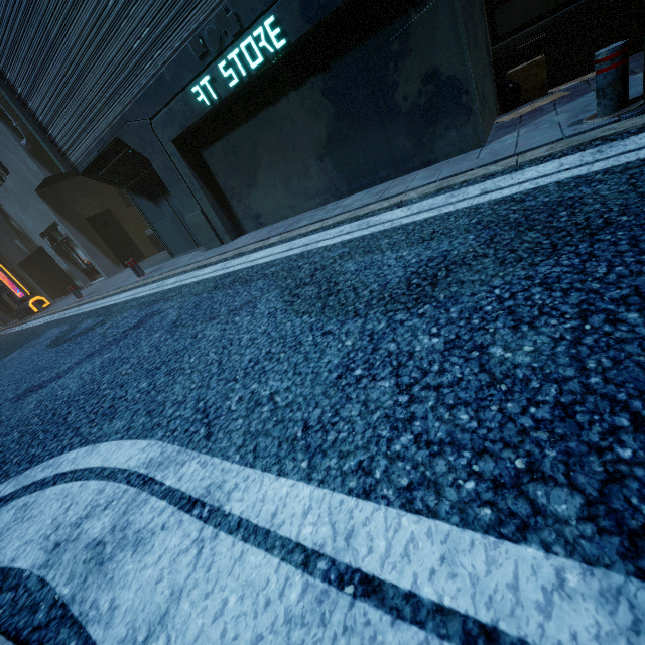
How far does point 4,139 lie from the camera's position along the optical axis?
11258 mm

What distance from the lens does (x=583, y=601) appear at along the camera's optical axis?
71 centimetres

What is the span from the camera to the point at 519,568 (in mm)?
803

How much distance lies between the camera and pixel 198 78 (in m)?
5.24

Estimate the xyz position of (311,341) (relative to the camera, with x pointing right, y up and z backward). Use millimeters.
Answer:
(-71, -125, -2168)

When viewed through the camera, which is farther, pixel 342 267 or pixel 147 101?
pixel 147 101

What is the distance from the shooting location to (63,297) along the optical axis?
17.0 meters

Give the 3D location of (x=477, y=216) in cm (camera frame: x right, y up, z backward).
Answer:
(128, 88, -268)

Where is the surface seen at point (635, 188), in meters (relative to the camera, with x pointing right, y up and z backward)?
(1.92, 0.82, -1.98)

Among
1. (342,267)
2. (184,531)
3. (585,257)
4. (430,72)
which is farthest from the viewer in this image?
(430,72)

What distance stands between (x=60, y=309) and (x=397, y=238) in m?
14.0

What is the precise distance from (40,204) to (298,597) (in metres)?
17.3

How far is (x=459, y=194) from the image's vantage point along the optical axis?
3.34 metres

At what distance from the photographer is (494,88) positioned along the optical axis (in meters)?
5.78

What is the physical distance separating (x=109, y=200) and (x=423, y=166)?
49.8ft

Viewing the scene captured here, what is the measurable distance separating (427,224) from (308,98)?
11.0 ft

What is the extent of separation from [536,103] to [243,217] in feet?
18.3

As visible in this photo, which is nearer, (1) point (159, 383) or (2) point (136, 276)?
(1) point (159, 383)

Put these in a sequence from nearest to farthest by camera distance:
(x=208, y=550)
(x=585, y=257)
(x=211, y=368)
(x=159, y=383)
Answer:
(x=208, y=550)
(x=585, y=257)
(x=211, y=368)
(x=159, y=383)

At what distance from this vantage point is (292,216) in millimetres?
6391

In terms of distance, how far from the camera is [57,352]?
5.71 m

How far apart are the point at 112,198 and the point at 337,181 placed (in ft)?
45.3
